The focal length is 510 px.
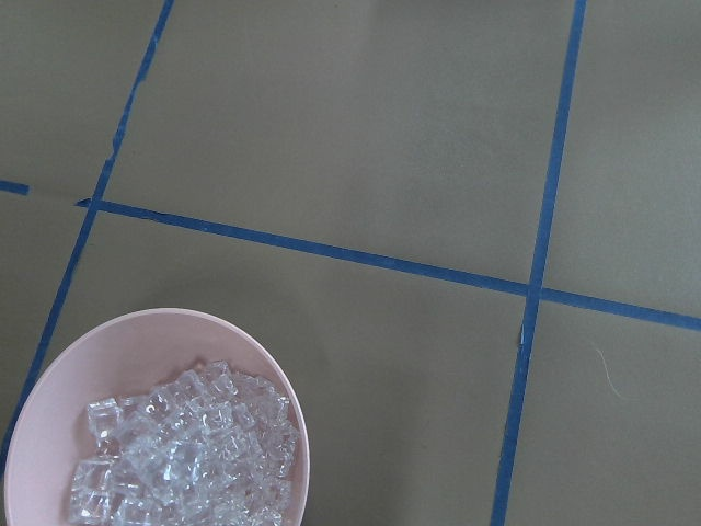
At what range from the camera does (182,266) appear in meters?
0.451

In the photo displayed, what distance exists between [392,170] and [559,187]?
0.143 m

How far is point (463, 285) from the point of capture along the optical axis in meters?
0.421

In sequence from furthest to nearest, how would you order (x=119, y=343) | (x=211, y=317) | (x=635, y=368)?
(x=635, y=368) → (x=119, y=343) → (x=211, y=317)

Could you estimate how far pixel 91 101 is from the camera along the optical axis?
0.502 metres

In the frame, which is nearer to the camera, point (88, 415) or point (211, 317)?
point (211, 317)

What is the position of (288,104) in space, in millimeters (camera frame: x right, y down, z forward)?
(-60, -148, 477)

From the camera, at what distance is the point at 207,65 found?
1.630 feet

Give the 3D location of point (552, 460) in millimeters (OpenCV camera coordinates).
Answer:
(152, 151, 384)

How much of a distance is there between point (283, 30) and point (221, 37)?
62 mm

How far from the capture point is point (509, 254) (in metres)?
0.423

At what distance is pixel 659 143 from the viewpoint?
431 mm

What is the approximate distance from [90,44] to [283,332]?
36.4cm

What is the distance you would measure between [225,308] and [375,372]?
14.0 centimetres

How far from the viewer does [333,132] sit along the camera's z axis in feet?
1.528

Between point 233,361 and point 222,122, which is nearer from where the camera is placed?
point 233,361

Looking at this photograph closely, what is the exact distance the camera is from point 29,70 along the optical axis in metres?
0.519

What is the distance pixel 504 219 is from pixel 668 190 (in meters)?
0.137

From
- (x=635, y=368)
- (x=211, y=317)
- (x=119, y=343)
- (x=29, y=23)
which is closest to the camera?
(x=211, y=317)

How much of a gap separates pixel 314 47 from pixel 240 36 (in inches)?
3.04

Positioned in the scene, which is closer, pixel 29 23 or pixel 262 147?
pixel 262 147

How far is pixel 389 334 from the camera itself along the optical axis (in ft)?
1.371

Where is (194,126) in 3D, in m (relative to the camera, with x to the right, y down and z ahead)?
(-0.150, -0.128, 0.483)
